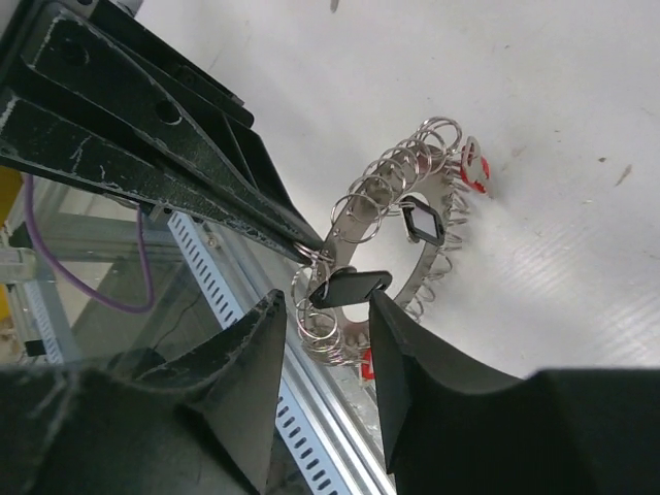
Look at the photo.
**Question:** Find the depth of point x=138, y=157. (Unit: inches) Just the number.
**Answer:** 6.0

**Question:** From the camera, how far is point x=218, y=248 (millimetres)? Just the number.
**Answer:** 460

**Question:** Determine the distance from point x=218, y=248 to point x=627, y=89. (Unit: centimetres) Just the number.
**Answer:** 39.4

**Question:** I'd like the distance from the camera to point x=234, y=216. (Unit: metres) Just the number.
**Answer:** 0.163

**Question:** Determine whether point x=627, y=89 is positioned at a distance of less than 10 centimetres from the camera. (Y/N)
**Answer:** N.

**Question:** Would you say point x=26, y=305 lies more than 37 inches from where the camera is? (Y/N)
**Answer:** N.

